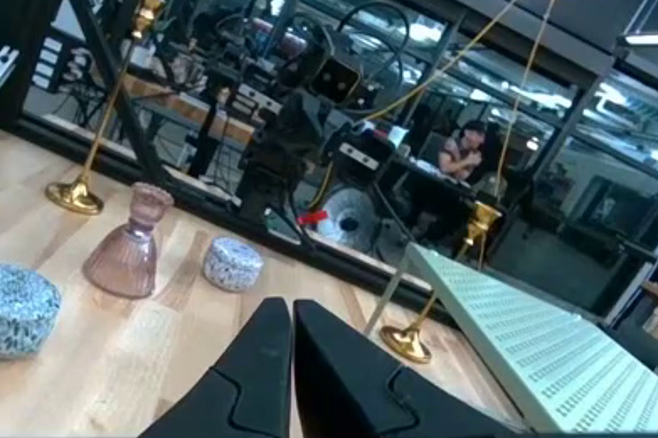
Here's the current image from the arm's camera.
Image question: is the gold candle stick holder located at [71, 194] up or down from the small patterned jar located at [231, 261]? up
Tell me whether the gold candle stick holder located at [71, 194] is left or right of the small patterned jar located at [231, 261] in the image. left
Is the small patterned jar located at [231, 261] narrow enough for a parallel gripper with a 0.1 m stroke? Yes.
